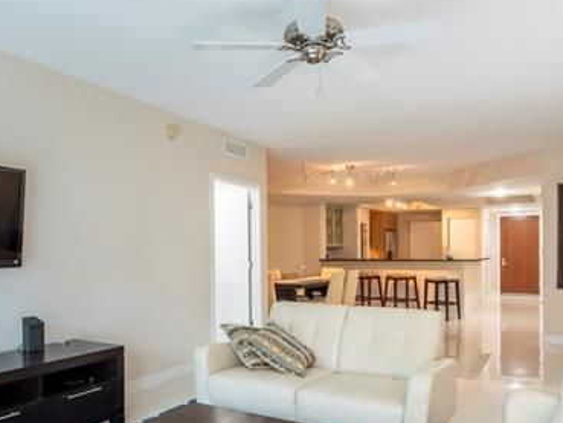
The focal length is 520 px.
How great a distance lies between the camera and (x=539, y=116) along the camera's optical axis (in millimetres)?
5404

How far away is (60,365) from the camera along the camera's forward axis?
9.61 ft

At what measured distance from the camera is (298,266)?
34.5 feet

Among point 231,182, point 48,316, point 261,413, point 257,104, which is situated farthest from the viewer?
point 231,182

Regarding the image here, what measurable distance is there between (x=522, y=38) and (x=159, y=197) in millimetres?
3035

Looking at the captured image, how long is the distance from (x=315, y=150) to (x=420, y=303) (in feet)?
12.2

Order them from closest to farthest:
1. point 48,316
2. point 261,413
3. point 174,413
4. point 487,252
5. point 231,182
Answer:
point 174,413
point 261,413
point 48,316
point 231,182
point 487,252

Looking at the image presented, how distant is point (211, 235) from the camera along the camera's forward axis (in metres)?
5.38

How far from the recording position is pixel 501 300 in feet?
39.4

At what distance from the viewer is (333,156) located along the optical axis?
23.9ft

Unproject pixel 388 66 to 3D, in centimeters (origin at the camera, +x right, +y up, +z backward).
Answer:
(75, 100, -394)

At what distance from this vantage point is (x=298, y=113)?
512cm

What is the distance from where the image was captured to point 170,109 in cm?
489

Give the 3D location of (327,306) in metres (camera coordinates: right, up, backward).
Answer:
(0.32, -0.69, -3.65)

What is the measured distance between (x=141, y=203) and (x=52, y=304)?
123 centimetres

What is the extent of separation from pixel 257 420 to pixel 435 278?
6.80 metres

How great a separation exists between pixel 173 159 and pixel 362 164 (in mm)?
3584

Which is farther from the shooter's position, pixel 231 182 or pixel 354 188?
pixel 354 188

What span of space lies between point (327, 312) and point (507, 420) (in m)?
1.56

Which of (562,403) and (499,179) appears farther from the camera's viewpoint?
(499,179)

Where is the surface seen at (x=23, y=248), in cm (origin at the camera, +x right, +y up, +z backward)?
(-176, -26, -345)

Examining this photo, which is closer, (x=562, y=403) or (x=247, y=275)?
(x=562, y=403)

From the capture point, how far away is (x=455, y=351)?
6.04 meters
